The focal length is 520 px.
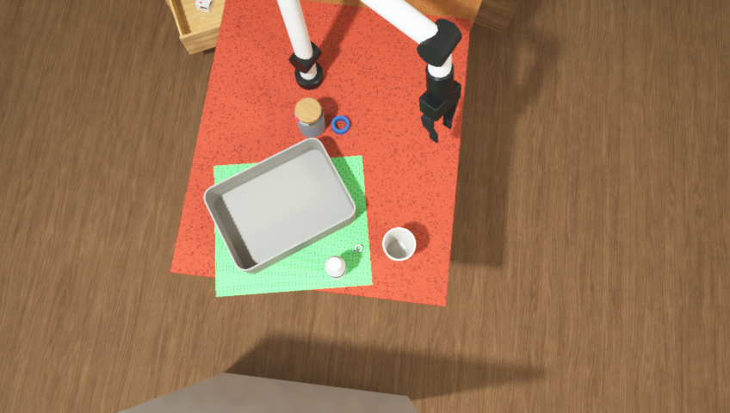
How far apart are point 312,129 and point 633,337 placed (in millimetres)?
1579

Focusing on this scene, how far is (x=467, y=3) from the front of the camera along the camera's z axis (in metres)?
1.397

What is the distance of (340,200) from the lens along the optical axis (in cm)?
134.7

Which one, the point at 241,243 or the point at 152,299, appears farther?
the point at 152,299

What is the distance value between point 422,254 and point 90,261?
4.871 ft

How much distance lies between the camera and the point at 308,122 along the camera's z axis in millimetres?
1283

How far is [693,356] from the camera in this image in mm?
2047

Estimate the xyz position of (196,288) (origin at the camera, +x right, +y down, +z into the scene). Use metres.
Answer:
(-0.676, 0.330, 2.085)

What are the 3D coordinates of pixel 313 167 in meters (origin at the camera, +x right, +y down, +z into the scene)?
(-0.135, -0.103, 1.366)

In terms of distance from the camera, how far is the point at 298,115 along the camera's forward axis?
4.202 ft

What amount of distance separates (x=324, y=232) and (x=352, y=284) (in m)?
0.152

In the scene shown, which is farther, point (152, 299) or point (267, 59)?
point (152, 299)

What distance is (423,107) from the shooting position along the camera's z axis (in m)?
1.083

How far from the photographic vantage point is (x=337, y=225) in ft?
4.153

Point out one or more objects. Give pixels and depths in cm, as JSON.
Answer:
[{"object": "cup", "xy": [399, 243], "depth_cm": 132.4}, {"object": "bottle", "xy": [335, 267], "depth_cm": 117.9}, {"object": "bin", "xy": [280, 206], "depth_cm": 134.3}]

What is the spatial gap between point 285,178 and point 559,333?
133.7 centimetres

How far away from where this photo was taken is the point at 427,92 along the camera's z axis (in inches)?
41.69

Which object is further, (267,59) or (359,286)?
(267,59)
